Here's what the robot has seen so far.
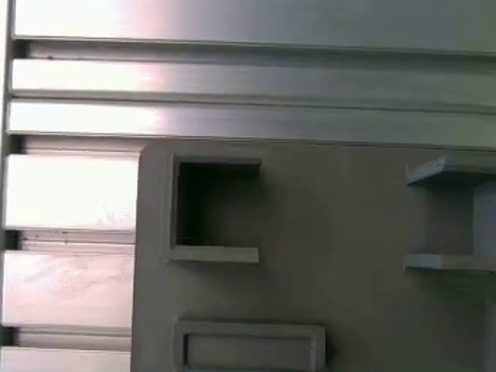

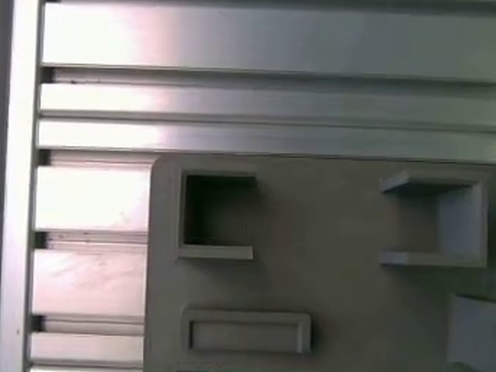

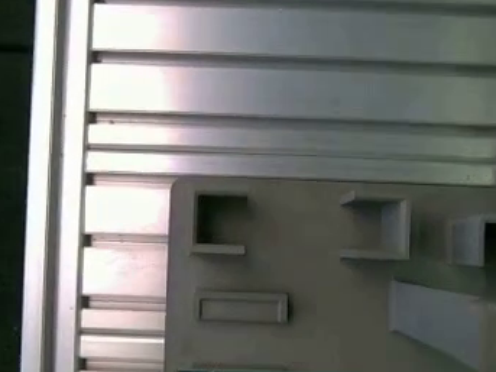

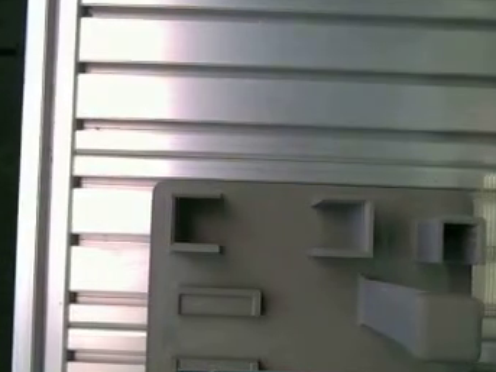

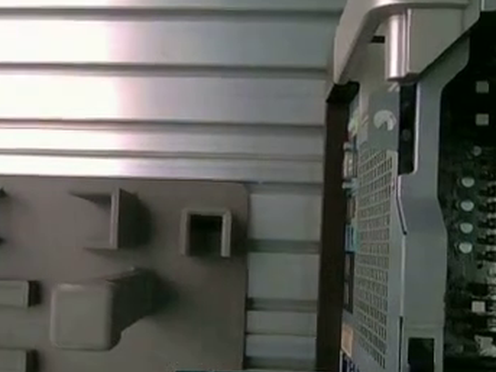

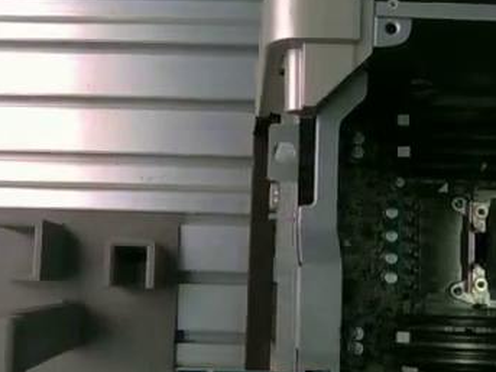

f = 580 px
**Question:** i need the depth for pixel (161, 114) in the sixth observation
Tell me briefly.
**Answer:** 40.4 cm from the camera.

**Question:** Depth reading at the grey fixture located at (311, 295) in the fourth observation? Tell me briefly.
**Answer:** It's 38.7 cm away.

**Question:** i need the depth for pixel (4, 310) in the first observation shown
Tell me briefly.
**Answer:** Roughly 23.0 cm.

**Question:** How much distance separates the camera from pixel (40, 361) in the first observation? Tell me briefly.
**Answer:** Roughly 22.9 cm from the viewpoint.

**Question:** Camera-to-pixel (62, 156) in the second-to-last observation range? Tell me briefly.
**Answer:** Pixel (62, 156) in the second-to-last observation sits about 40.2 cm away.

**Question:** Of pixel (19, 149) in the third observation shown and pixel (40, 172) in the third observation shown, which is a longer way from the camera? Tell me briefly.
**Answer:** I think pixel (19, 149) in the third observation shown.

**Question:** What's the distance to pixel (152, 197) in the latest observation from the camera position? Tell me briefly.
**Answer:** Roughly 39.5 cm from the viewpoint.

